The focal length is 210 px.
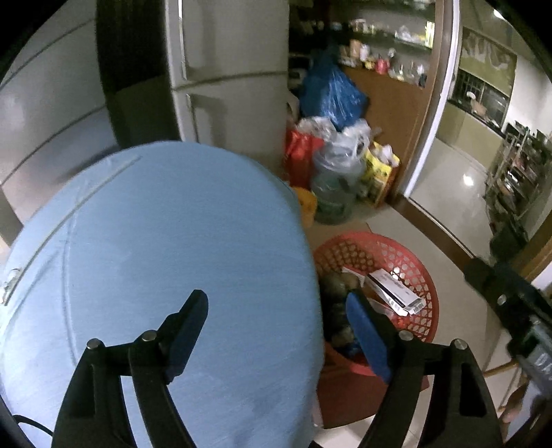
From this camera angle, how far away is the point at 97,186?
37.7 cm

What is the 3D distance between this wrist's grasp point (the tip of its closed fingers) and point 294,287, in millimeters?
110

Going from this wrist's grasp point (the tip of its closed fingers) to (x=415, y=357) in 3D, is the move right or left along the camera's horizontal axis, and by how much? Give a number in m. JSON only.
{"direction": "right", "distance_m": 0.053}

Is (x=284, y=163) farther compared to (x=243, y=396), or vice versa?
(x=284, y=163)

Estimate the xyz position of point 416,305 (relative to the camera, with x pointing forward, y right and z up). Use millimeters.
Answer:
(271, 227, -113)

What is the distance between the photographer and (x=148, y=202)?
13.05 inches

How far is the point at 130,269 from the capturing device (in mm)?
241

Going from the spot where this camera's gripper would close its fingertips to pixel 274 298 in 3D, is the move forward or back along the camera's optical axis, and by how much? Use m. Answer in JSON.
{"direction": "forward", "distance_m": 0.096}

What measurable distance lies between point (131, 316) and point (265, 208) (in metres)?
0.241

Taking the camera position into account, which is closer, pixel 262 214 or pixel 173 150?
pixel 262 214

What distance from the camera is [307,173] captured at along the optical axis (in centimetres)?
106.3

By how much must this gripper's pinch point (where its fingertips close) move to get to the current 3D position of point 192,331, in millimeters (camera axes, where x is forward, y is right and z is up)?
(-44, -38, -10)

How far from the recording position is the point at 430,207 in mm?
1284

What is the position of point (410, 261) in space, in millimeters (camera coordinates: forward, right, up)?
(329, 249, -49)

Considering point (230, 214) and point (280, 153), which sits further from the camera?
point (280, 153)

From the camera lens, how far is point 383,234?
1.094 m

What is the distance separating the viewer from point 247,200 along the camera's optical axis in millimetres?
332

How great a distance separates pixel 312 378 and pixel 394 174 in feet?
3.941

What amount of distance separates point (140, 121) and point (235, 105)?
0.754 metres

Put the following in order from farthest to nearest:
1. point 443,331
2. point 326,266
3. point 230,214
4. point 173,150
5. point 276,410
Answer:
1. point 443,331
2. point 173,150
3. point 326,266
4. point 230,214
5. point 276,410

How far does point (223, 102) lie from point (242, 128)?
0.160 m

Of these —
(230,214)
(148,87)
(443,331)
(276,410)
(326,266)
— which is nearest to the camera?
(276,410)

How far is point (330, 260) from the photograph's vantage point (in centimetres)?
36.2

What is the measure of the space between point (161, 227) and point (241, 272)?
0.498ft

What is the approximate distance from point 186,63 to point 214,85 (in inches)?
5.96

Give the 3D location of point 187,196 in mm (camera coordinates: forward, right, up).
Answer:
(340, -151, 67)

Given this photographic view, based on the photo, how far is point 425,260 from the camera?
97.8cm
